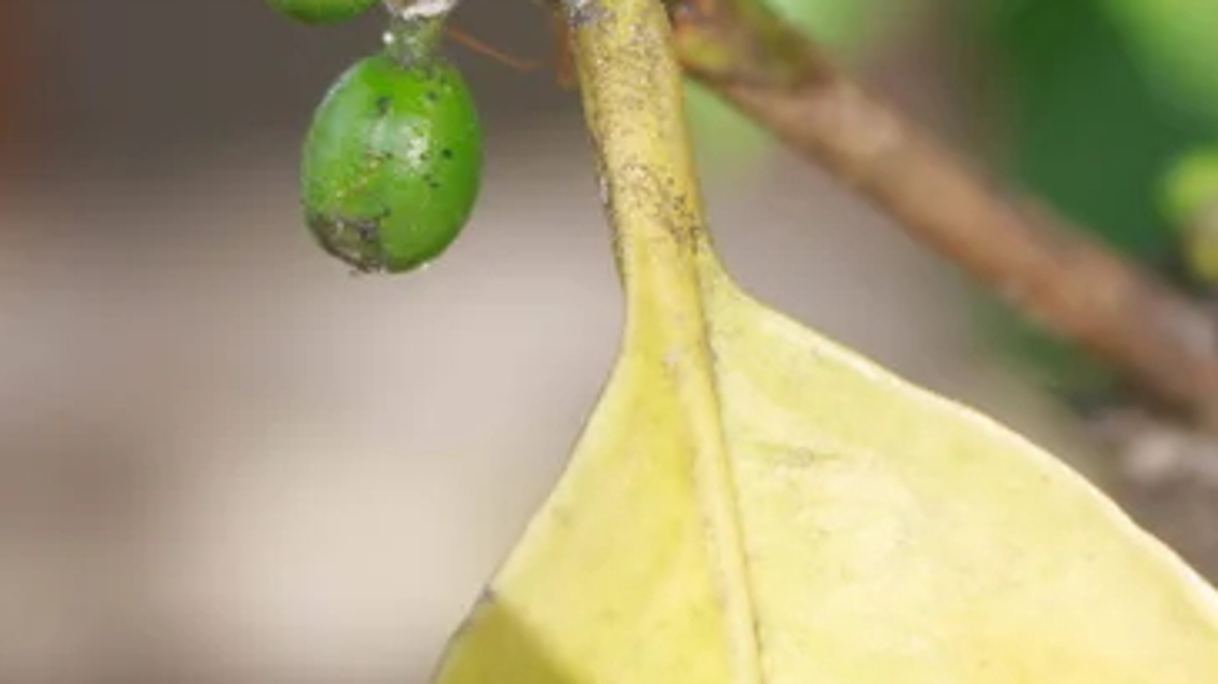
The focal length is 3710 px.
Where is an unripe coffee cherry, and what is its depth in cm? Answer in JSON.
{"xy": [392, 161], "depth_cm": 20.7}
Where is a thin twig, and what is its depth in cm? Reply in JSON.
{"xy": [1049, 258], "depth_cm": 25.8}
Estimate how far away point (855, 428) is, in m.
0.203
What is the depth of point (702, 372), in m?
0.202
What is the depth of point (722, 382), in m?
0.204
